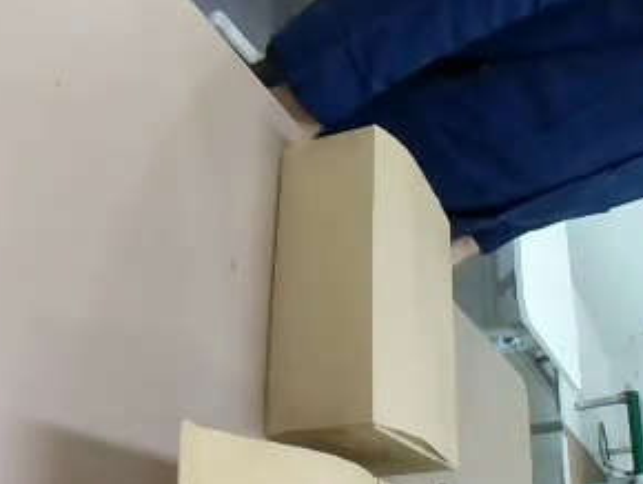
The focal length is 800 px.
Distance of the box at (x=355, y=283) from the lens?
Approx. 569 mm

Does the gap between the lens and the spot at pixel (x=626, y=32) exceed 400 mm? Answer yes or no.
Yes

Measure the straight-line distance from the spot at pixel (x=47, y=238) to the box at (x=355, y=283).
Approx. 234 mm

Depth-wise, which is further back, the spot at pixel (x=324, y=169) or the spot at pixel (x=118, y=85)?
The spot at pixel (x=324, y=169)

